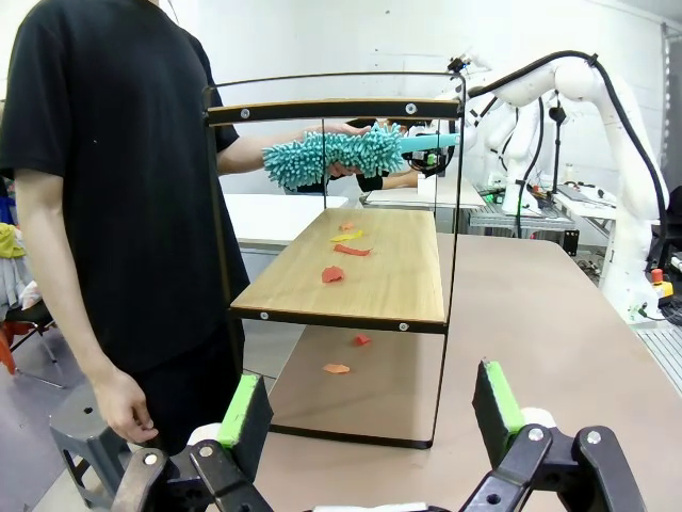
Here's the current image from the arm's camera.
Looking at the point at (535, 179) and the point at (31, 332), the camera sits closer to the point at (31, 332).
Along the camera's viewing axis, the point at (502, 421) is 10.0 centimeters out.
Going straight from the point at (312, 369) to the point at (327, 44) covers 338.5 centimeters.
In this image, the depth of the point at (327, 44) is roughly 314.2 centimeters.
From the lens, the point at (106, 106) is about 39.3 centimeters away.
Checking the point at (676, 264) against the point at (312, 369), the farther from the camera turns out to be the point at (676, 264).
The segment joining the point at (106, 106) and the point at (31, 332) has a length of 221.4 centimeters.
